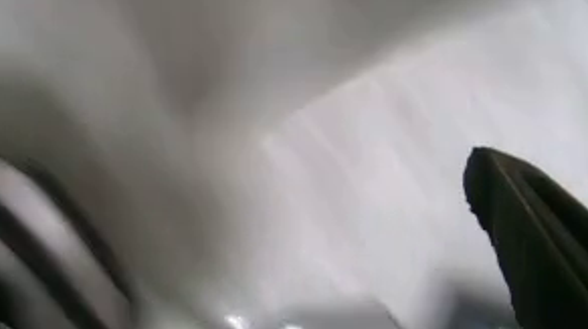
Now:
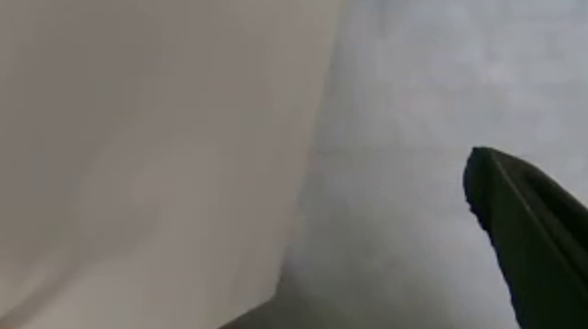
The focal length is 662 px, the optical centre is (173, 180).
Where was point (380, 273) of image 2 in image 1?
[159, 146]
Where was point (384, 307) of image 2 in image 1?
[157, 177]
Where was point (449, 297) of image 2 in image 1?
[213, 173]
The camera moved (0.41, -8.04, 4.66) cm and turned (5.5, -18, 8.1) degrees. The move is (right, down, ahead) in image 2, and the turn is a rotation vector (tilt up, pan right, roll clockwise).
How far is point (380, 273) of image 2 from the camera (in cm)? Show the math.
Match in image 1: (159, 146)
Lens distortion: small
Corrected for the turn = (159, 146) rotated by (-5.5, 18, -8.1) degrees = (372, 197)
Disparity in y = 197 - 273 = -76 px
Pixels from centre = 197 - 180 = 17 px
Depth = (focal length * move down - pixels from centre * move ahead) / disparity = (662 * (-8.04) - 17 * 4.66) / (-76) = (-5322.48 - 79.22) / (-76) = -5401.7 / (-76) = 71.1 cm
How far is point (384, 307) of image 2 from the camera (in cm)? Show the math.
Match in image 1: (157, 177)
Lens distortion: small
Corrected for the turn = (157, 177) rotated by (-5.5, 18, -8.1) degrees = (375, 229)
Disparity in y = 229 - 307 = -78 px
Pixels from centre = 229 - 180 = 49 px
Depth = (focal length * move down - pixels from centre * move ahead) / disparity = (662 * (-8.04) - 49 * 4.66) / (-78) = (-5322.48 - 228.34) / (-78) = -5550.82 / (-78) = 71.2 cm
